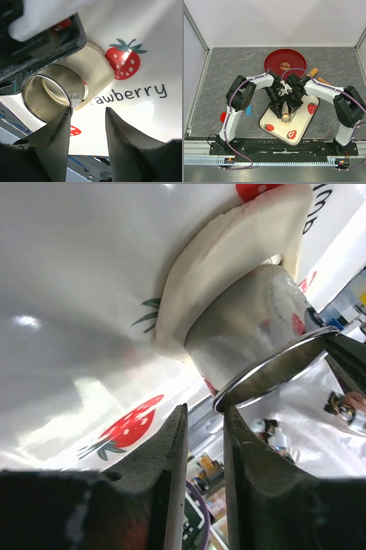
Q: how far are the fingertips from the dough at (240, 246) (mm)?
Answer: Around 76 mm
